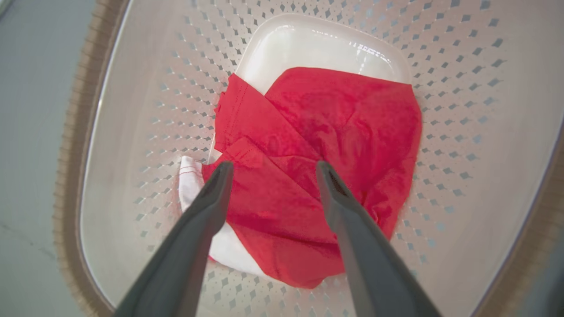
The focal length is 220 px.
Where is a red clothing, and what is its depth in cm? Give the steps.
Location: (335, 117)
Endpoints: (285, 282), (327, 70)
Span in pixels = √((327 - 285)² + (282 - 70)²) = 216 px
Physical span ≈ 20.0 cm
Depth = focal length × physical span / span in pixels = 220 × 20.0 / 216 = 20.4 cm
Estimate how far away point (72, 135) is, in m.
0.117
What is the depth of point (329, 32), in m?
0.222
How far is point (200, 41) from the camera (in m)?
0.183
